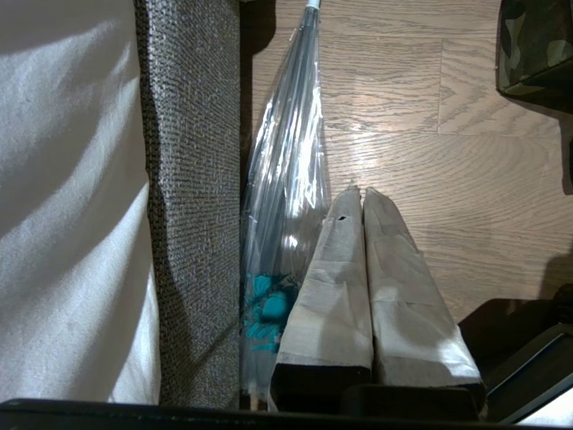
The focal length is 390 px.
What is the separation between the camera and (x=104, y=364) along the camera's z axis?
0.639 ft

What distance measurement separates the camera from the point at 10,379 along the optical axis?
0.483 ft

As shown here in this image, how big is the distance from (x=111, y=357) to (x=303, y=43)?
453 millimetres

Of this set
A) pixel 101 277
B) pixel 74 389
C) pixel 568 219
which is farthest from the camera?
pixel 568 219

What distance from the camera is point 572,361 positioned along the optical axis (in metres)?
0.313

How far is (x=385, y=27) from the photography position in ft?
1.745

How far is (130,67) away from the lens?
228 mm

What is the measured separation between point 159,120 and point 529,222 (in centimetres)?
51.5

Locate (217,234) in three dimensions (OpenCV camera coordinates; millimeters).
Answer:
(-63, 18, 364)

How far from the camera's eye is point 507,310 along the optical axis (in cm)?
54.3

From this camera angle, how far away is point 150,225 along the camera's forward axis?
260 mm

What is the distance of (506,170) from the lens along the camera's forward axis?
526mm

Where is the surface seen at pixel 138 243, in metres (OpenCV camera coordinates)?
(-0.084, 0.017, 0.230)

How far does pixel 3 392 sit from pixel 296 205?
15.00 inches

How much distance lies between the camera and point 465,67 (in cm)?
52.3

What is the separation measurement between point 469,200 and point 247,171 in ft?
1.046

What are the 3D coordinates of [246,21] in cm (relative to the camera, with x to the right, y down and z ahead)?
(-5.6, -27.2, 55.4)

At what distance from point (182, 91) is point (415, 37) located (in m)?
0.391

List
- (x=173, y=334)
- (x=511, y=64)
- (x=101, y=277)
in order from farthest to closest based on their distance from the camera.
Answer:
(x=511, y=64) → (x=173, y=334) → (x=101, y=277)

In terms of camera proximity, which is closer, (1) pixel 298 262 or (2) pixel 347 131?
(1) pixel 298 262

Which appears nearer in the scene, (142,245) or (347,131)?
(142,245)

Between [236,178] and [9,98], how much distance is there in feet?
0.969
